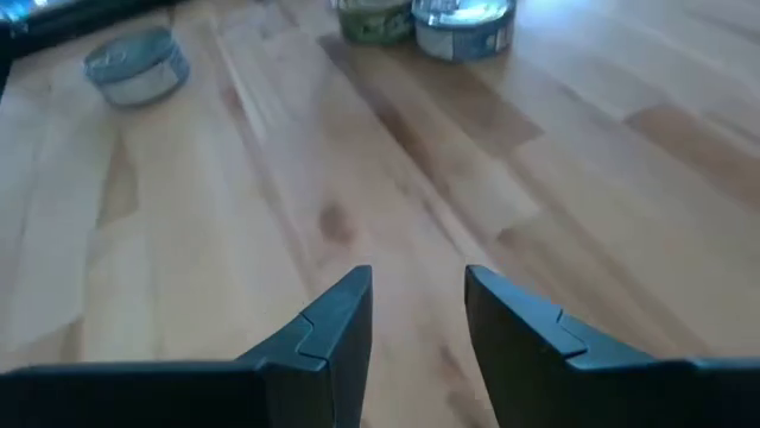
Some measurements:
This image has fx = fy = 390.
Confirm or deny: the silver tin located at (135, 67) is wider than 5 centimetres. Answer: yes
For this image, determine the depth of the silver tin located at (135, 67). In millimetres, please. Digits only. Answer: 337
